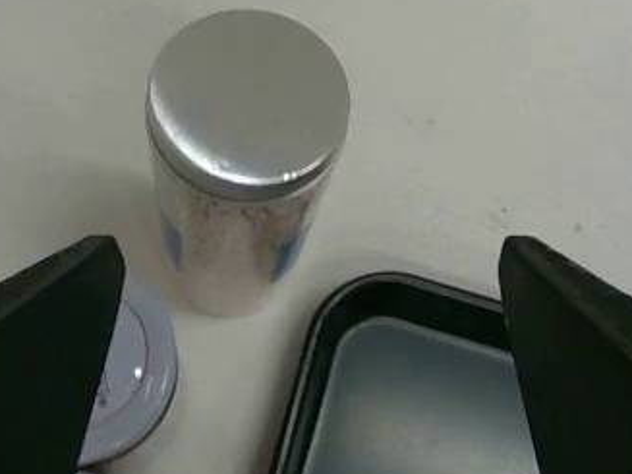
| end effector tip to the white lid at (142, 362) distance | 10.5 centimetres. |
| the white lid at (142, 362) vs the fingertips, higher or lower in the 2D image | Lower. |
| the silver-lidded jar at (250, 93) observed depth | 21.2 centimetres. |
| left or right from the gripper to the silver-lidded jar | Left. |
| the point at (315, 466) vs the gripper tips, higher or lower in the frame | Lower. |
